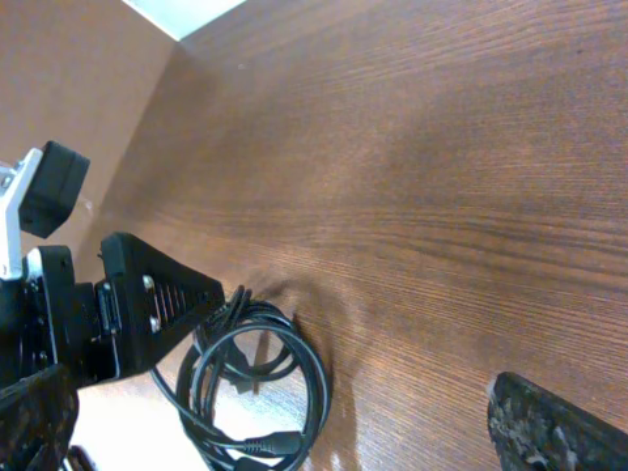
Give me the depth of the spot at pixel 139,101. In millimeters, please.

893 millimetres

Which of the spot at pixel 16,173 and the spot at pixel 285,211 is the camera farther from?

the spot at pixel 285,211

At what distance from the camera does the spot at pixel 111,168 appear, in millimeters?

870 millimetres

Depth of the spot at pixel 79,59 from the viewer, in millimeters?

809 millimetres

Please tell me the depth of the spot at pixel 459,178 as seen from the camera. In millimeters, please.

305 millimetres

